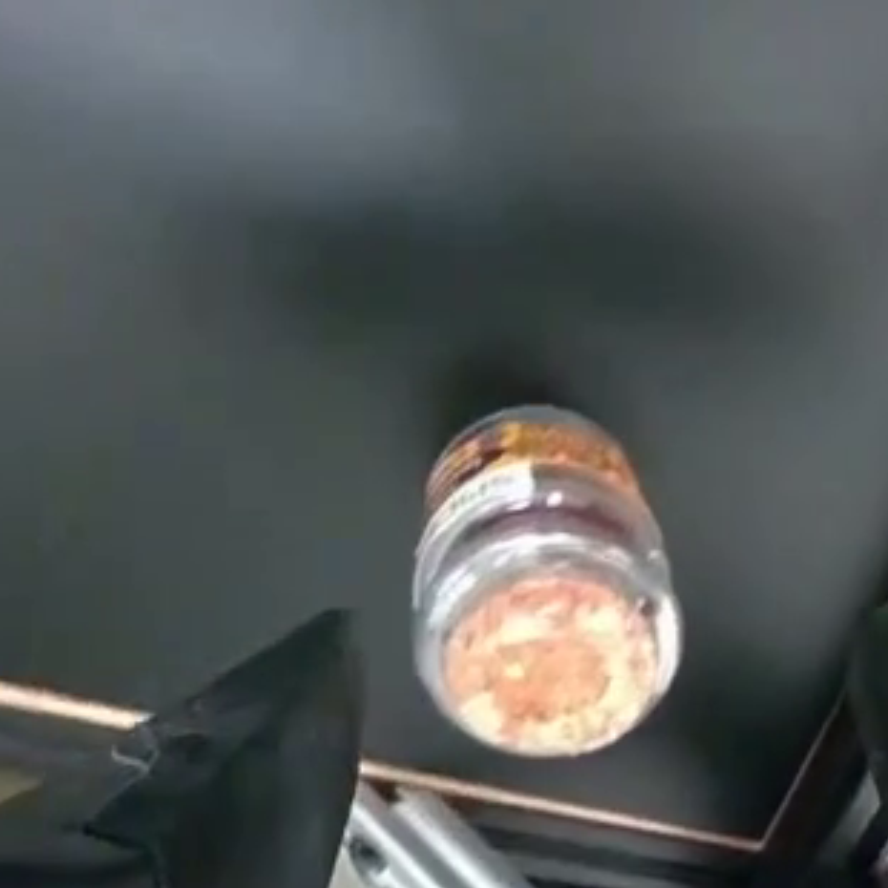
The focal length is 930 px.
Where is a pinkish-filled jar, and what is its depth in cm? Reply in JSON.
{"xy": [548, 574], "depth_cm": 13.3}
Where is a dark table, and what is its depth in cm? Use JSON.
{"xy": [61, 276], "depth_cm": 17.3}
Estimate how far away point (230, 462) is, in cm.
19.1
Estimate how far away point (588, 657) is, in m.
0.134
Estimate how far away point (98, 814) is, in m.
0.062
